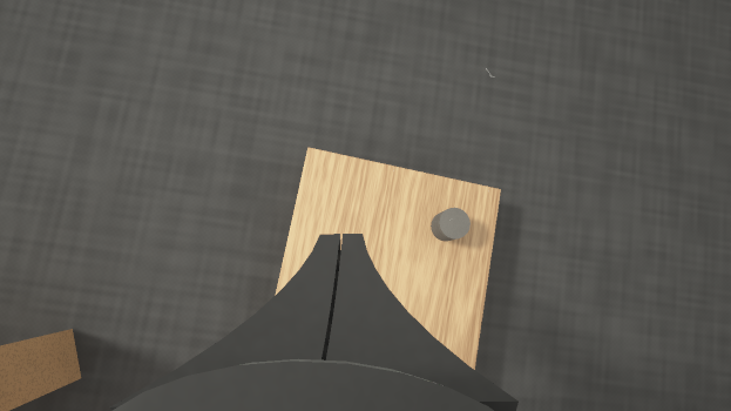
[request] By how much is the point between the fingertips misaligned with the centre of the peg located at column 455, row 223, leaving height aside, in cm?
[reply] Around 6 cm
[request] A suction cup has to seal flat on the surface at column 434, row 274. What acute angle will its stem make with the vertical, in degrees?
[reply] Around 0 deg
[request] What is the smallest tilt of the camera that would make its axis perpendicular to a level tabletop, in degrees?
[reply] Around 11 deg
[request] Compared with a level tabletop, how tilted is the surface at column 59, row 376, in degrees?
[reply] Around 90 deg
